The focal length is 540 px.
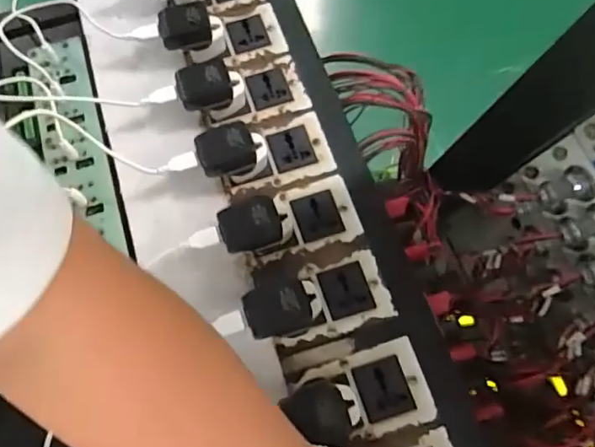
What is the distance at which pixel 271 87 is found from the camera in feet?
1.759

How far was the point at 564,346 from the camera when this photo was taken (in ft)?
1.575

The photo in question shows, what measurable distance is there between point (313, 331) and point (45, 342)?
292 mm

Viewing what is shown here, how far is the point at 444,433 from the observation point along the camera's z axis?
1.515 ft

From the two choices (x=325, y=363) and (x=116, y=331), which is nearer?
(x=116, y=331)

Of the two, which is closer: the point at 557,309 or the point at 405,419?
the point at 405,419

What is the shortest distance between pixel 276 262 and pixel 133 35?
259mm

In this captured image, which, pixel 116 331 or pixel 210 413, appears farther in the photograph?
pixel 210 413

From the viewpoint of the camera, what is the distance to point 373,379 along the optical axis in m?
0.469

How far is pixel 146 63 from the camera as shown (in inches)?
20.87

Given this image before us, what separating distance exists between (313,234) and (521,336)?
244 mm

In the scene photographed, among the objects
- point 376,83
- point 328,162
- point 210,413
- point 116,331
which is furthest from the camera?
point 376,83

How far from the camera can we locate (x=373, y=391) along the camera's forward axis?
46.6 cm

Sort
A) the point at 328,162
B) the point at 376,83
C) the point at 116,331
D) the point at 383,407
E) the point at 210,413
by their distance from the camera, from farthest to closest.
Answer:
the point at 376,83 → the point at 328,162 → the point at 383,407 → the point at 210,413 → the point at 116,331

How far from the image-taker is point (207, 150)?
0.451m

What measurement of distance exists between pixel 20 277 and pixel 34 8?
0.468m

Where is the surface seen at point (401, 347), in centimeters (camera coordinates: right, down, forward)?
(8.2, 9.9, 47.7)

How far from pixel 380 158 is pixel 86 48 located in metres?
0.405

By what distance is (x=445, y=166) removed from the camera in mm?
627

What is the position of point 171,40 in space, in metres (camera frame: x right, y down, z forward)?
(-0.124, -0.179, 0.494)

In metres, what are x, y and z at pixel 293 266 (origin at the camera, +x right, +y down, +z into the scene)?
(-0.006, 0.035, 0.490)

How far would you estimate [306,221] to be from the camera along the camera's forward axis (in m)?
0.500

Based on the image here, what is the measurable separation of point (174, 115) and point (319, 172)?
0.151 m
